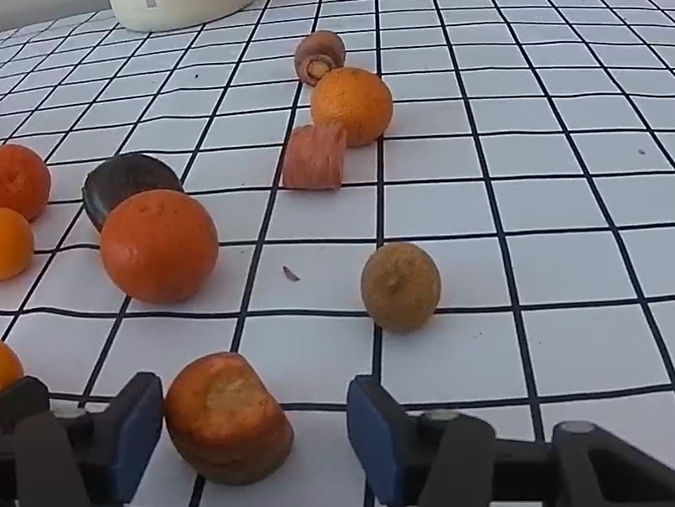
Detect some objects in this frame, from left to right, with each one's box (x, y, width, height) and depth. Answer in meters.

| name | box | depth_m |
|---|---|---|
| orange fruit | [100, 190, 119, 113] | 0.214 |
| brown round fruit | [164, 352, 129, 133] | 0.153 |
| brown mushroom | [281, 123, 65, 67] | 0.264 |
| brown mushroom | [294, 29, 52, 57] | 0.357 |
| orange fruit | [311, 67, 82, 80] | 0.287 |
| brown round fruit | [361, 243, 80, 89] | 0.193 |

